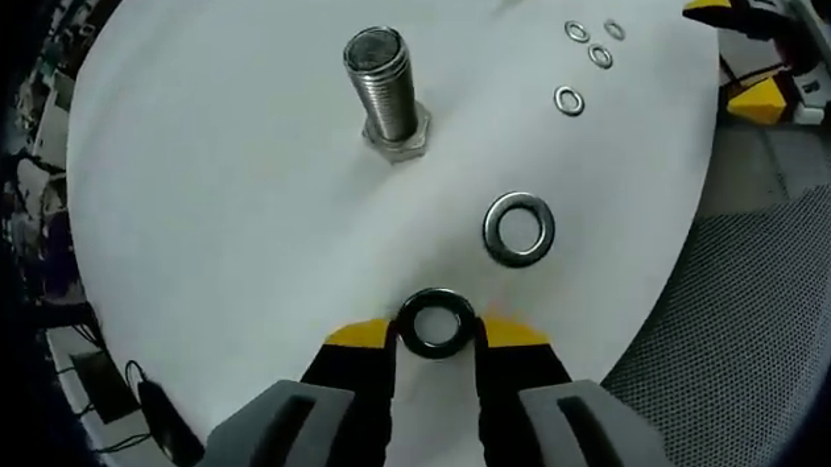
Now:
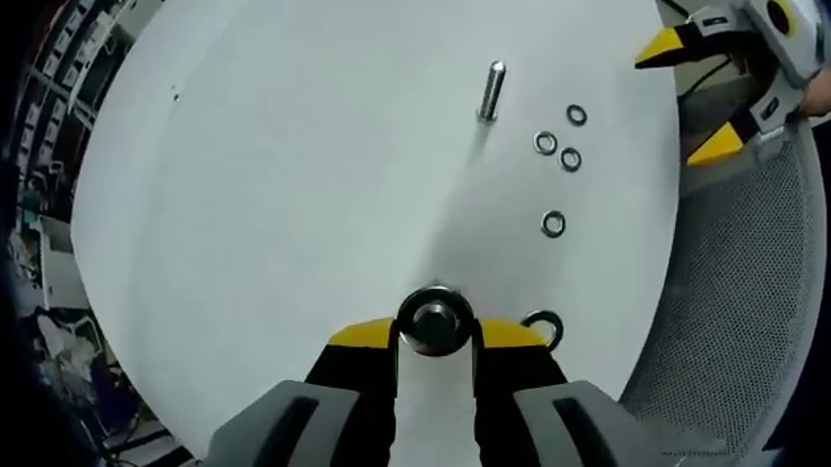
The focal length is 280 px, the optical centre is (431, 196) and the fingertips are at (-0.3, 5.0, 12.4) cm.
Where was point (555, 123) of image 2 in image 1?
[591, 22]
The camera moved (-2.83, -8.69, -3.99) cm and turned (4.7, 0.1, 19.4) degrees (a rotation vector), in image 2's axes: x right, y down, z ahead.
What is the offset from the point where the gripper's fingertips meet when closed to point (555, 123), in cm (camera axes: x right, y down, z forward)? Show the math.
Match in image 1: (591, 22)
Lens distortion: too large to triangulate
Estimated depth ≈ 20.2 cm
Right of the camera ≈ 10.0 cm
Down from the camera ≈ -5.9 cm
Offset = (right, down, depth) − fingertips = (10.0, -5.9, 20.2) − (-0.3, 5.0, 12.4) = (10.3, -10.9, 7.8) cm
Would closing now pinch that exact spot? no
